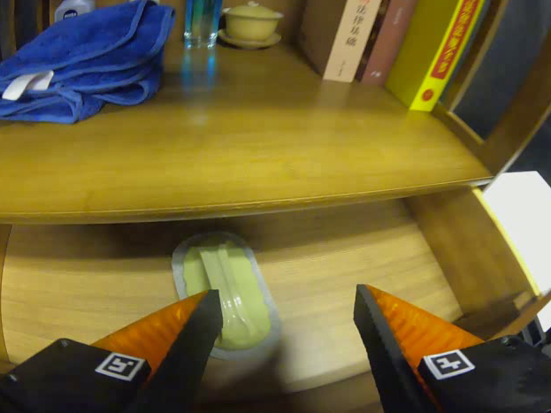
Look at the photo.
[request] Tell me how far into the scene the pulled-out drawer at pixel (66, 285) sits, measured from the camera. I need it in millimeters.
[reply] 224 mm.
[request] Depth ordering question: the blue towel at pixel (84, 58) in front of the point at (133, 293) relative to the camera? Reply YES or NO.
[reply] YES.
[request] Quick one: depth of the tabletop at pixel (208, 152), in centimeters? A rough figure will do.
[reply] 20 cm.
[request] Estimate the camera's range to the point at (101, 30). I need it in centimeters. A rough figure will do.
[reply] 18 cm.
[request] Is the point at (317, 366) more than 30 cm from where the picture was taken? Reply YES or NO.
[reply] NO.
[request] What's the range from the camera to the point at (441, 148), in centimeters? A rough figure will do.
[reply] 26 cm.
